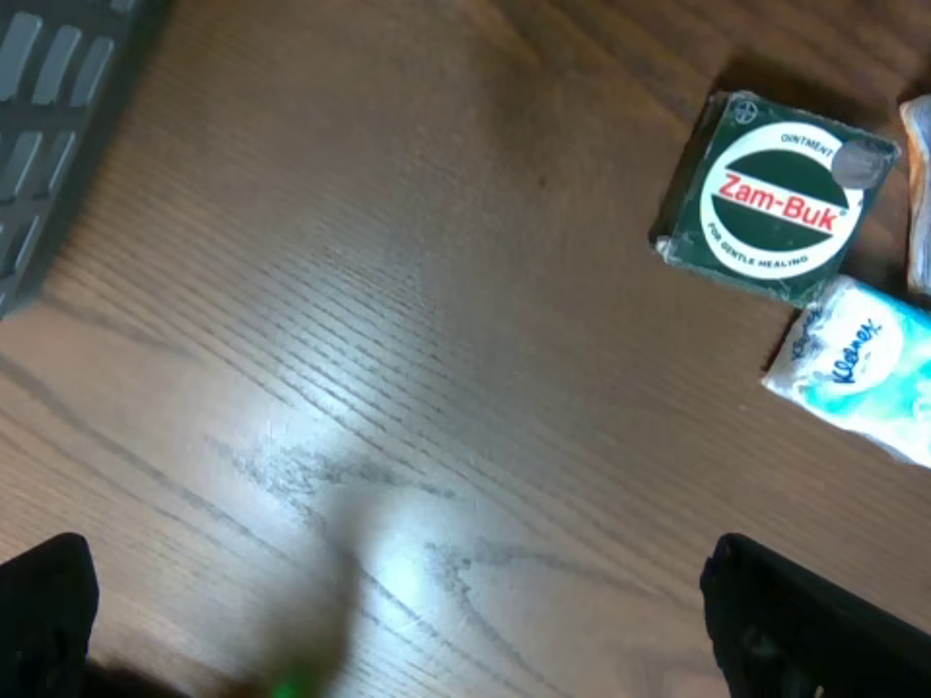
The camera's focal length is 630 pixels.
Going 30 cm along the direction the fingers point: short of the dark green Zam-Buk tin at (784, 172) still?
nope

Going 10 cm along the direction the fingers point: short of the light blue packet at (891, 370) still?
yep

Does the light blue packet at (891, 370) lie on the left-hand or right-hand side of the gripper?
right

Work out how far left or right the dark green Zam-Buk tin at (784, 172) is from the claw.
right: 14.2 cm

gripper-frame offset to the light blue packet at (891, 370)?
right: 18.6 cm, down: 3.7 cm, forward: 13.5 cm

